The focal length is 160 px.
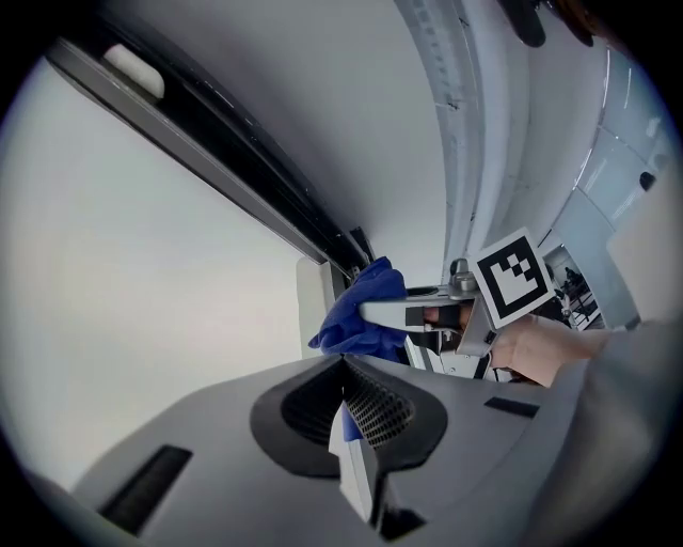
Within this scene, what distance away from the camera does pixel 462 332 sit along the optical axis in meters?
0.122

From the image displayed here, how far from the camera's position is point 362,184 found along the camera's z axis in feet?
1.079

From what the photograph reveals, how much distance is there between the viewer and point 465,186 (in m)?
0.569

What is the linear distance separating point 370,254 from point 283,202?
259mm

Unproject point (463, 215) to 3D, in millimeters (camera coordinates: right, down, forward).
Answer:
(657, -321, 729)

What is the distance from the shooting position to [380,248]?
53.4 centimetres

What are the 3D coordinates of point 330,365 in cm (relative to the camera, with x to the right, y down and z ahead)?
(-0.7, 5.5, 8.9)

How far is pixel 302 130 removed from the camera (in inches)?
8.60

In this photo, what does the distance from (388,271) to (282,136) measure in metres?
0.286

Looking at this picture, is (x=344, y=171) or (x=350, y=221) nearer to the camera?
(x=344, y=171)

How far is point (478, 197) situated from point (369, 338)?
3.535ft

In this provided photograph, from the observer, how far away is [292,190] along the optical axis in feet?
0.577

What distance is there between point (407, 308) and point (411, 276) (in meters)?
0.670

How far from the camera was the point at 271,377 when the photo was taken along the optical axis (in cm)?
7.0

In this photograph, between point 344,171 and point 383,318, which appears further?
point 344,171

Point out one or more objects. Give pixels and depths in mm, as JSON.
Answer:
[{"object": "cloth", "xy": [346, 316], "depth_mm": 184}]

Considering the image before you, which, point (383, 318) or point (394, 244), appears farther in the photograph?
point (394, 244)

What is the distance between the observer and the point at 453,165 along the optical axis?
1.597 feet
